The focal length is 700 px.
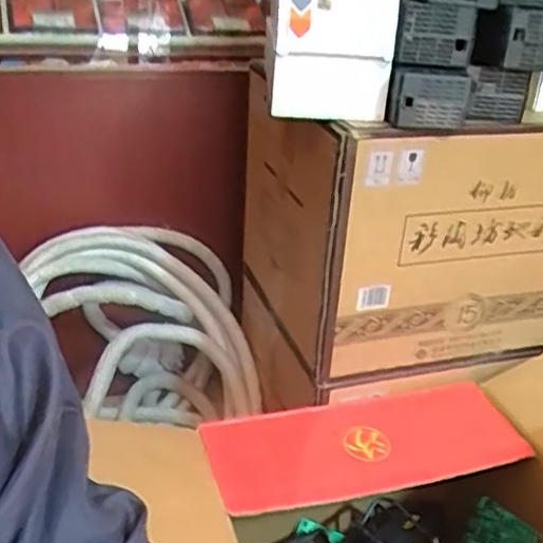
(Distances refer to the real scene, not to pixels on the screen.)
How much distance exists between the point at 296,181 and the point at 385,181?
126mm

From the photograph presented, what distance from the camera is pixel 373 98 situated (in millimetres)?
699

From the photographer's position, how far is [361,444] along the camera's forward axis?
0.807 metres

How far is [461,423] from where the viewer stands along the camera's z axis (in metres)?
0.839

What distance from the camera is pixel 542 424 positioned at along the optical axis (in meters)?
0.825

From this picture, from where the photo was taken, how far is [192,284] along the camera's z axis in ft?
3.588

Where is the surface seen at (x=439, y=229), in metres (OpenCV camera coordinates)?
(0.188, -0.047, 0.784)

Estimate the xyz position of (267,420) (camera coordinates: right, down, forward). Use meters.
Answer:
(-0.005, 0.175, 0.822)

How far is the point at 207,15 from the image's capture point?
102.5cm

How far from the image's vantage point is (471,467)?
77.4 centimetres

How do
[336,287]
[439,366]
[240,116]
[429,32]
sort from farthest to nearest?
[240,116]
[439,366]
[336,287]
[429,32]

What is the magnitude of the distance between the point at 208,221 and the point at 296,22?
1.572 ft

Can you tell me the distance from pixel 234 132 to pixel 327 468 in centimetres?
50.3

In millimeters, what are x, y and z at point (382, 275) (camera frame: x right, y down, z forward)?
(125, 5, 792)

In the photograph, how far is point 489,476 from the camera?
0.858 m

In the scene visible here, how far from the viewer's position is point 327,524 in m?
0.947

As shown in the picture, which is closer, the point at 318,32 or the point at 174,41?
the point at 318,32

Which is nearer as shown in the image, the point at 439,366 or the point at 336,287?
the point at 336,287

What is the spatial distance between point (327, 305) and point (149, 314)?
36.1cm

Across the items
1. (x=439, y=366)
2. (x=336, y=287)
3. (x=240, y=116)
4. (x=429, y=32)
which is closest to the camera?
(x=429, y=32)

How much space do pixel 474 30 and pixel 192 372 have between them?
0.753 metres

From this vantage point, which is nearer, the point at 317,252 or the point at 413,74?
the point at 413,74

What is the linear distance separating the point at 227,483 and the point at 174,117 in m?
0.559
